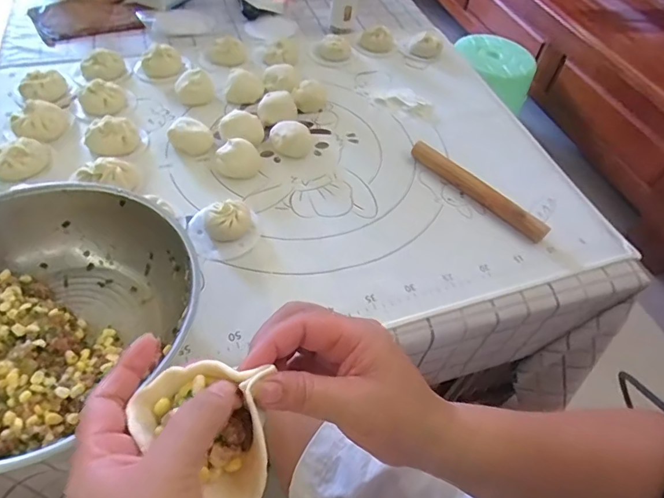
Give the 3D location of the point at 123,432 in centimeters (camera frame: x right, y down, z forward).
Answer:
(-10.0, 8.8, 21.5)

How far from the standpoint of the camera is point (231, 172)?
0.589 m

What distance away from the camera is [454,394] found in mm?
844

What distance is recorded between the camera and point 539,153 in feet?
2.365

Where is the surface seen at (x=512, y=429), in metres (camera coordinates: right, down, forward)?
(0.106, 0.106, 0.265)

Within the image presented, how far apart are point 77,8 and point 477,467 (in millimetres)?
945

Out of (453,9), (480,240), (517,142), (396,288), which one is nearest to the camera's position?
(396,288)

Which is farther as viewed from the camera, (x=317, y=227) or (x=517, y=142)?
(x=517, y=142)

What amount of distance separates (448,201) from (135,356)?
465mm

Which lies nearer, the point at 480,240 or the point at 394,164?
the point at 480,240

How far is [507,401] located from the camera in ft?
2.827

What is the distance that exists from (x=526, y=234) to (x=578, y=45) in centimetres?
99.1

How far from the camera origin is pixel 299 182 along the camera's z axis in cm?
60.2

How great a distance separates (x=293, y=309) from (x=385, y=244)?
0.295 metres

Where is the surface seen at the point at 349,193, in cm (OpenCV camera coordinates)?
(2.3, -7.3, 59.8)

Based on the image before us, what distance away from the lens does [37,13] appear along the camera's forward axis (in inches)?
31.32

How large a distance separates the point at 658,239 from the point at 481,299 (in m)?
0.839

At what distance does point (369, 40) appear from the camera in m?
0.848

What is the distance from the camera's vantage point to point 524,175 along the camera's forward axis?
2.506ft

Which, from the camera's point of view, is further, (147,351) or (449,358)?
(449,358)

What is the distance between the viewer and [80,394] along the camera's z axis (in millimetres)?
374

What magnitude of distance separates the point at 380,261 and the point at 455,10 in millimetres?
1608

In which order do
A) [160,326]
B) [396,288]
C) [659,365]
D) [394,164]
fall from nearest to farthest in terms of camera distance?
[160,326] → [396,288] → [394,164] → [659,365]
